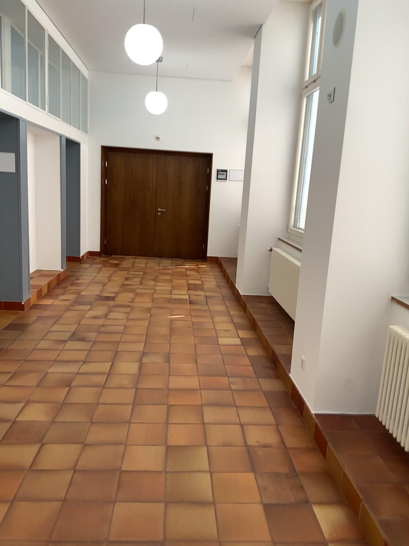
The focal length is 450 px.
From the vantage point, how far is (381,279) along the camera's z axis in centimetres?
294

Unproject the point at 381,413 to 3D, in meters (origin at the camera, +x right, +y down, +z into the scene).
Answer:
(1.10, 0.91, 2.81)

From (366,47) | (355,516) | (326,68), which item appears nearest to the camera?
(355,516)

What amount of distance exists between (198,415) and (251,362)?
3.64 feet

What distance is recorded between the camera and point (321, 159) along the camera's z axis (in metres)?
3.04

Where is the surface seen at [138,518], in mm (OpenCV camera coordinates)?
(-311, 1196, 2150)

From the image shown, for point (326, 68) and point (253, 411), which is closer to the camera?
point (326, 68)

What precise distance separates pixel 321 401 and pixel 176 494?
1.26m

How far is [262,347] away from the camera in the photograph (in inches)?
175

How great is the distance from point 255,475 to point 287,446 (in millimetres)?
385

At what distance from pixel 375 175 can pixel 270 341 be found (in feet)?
7.36

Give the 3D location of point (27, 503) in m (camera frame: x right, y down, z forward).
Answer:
(-0.86, 1.15, 2.20)

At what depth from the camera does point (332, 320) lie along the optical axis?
2959mm

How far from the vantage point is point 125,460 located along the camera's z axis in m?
2.57

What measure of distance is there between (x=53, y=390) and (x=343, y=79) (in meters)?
2.90

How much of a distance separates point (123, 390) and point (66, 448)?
0.80 m

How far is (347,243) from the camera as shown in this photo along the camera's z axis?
2867 millimetres

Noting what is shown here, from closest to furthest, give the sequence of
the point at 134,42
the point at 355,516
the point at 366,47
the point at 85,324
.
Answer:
1. the point at 355,516
2. the point at 366,47
3. the point at 134,42
4. the point at 85,324

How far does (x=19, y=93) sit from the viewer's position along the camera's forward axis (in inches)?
187

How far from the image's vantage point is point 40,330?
179 inches

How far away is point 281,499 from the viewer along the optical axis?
234 cm

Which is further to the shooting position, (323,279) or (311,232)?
(311,232)

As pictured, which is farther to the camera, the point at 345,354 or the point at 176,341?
the point at 176,341
